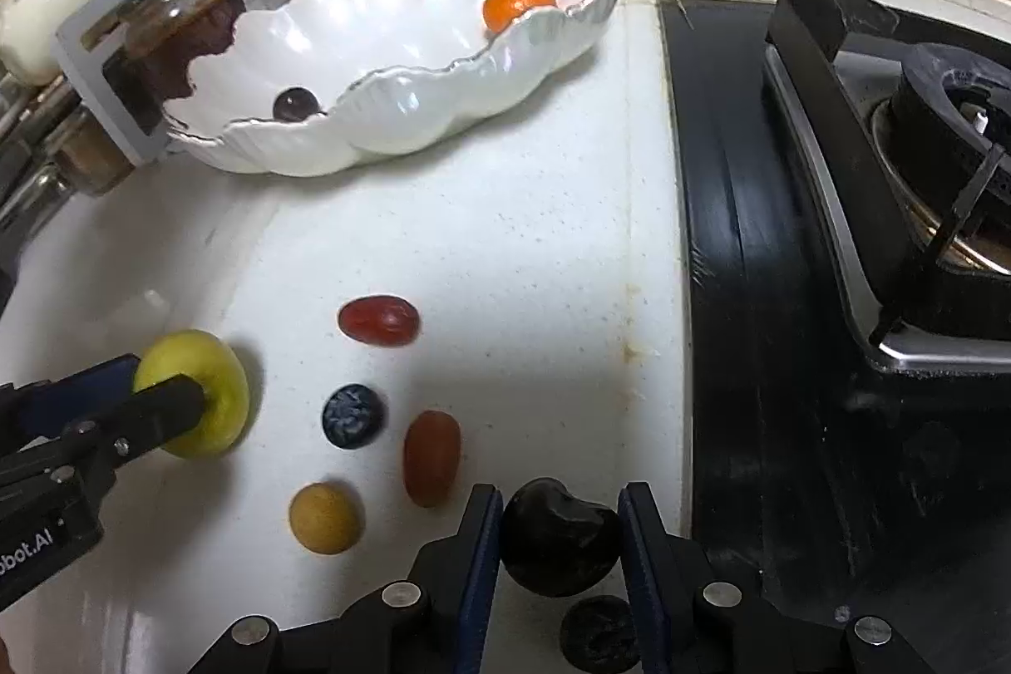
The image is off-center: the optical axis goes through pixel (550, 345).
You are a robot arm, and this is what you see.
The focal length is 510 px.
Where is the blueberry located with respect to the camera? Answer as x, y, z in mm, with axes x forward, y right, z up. (156, -66, -18)
